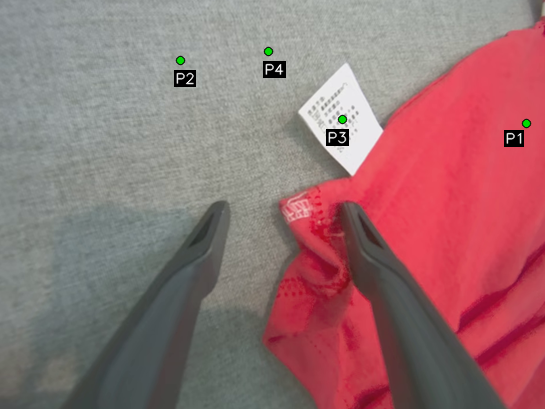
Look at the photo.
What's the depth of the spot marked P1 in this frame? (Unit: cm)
16 centimetres
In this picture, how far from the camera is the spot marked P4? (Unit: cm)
11 centimetres
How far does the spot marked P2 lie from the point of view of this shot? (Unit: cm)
9 centimetres
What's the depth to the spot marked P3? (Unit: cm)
10 centimetres
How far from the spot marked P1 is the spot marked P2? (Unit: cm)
19 centimetres
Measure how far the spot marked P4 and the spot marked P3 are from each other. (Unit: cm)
4 centimetres
